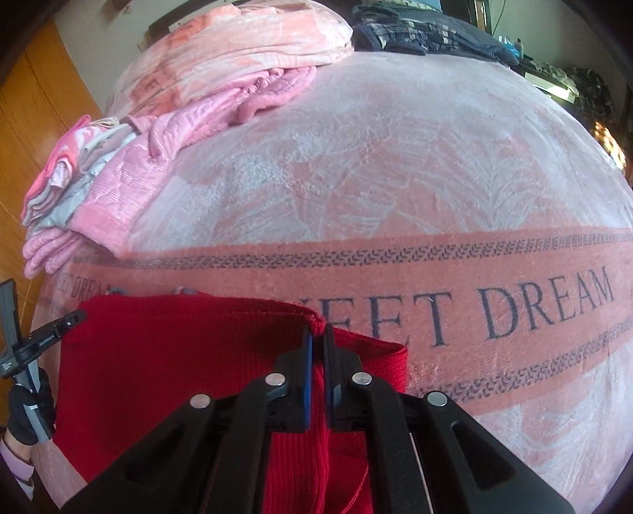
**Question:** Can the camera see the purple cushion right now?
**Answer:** no

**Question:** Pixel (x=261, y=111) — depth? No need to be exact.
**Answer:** 386 mm

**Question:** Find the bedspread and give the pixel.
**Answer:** (x=395, y=166)

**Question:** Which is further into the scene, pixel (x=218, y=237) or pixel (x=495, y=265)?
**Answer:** pixel (x=218, y=237)

